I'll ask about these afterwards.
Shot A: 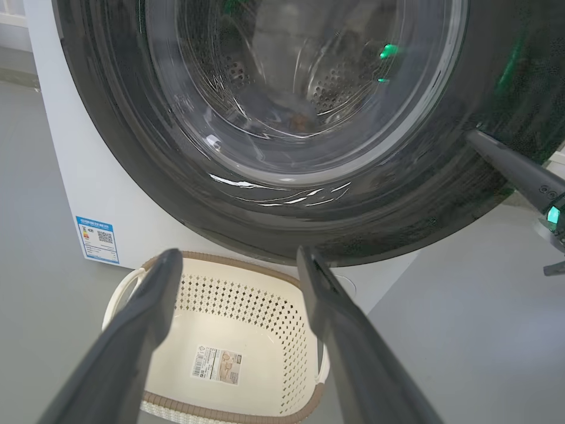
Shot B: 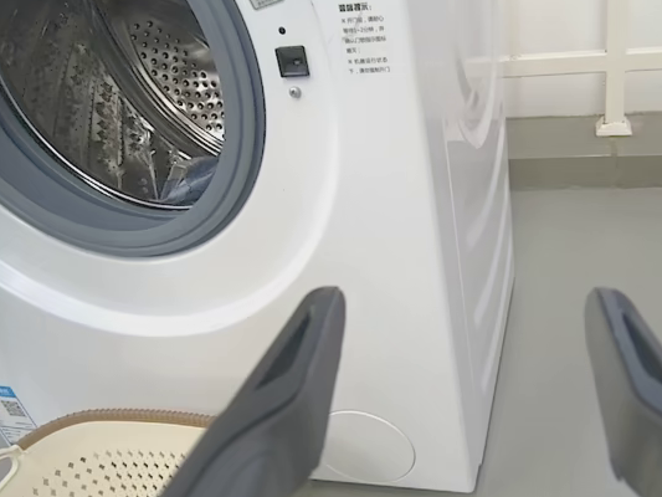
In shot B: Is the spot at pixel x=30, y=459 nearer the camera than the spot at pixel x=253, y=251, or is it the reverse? The spot at pixel x=253, y=251
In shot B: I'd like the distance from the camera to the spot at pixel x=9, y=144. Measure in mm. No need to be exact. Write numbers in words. Six hundred two millimetres
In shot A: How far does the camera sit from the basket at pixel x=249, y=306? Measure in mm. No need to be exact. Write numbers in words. Five hundred ten millimetres
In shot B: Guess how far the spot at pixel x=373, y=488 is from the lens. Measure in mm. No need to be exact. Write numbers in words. Six hundred forty-seven millimetres
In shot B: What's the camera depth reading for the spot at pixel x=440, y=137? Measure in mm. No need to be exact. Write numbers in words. Four hundred forty-four millimetres
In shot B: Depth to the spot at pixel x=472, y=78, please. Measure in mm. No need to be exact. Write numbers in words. Five hundred fifty-three millimetres
